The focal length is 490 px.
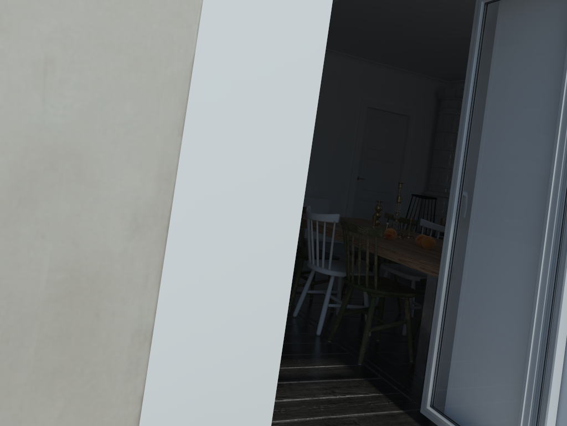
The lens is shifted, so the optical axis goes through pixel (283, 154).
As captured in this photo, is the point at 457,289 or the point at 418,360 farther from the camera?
the point at 457,289

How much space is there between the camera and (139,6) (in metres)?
0.93

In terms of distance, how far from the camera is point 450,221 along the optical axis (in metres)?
2.29

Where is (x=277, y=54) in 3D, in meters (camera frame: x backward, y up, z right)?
(-1.15, 0.23, -0.01)

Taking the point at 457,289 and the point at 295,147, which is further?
the point at 457,289

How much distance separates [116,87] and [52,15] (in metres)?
0.16

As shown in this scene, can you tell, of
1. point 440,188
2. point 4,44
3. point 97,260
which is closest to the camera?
point 4,44

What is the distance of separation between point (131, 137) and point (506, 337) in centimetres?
1620

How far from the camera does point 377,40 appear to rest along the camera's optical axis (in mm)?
6981

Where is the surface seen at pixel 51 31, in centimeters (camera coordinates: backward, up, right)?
(-87, 22, -41)

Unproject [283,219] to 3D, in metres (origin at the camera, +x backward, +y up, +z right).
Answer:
(-1.17, -0.15, 0.00)

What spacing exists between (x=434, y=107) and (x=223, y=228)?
8.41m

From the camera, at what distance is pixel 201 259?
1087 millimetres

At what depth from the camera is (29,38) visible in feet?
2.80

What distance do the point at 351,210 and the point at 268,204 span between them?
23.7 ft

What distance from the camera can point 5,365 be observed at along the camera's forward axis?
86cm

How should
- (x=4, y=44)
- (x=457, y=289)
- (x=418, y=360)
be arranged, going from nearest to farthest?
(x=4, y=44), (x=418, y=360), (x=457, y=289)

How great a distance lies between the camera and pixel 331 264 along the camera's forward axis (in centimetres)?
364

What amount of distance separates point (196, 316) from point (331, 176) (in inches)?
279

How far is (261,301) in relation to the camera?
1150 mm

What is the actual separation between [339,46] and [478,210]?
389 inches

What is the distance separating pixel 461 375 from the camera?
1390 centimetres

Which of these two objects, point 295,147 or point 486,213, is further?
point 486,213
